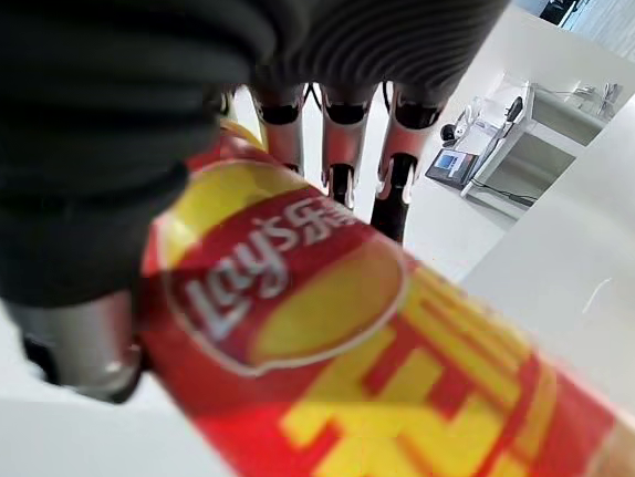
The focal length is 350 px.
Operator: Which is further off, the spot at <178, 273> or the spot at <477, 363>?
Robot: The spot at <477, 363>
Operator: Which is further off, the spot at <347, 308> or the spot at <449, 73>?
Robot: The spot at <347, 308>
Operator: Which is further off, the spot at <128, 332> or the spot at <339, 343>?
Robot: The spot at <339, 343>
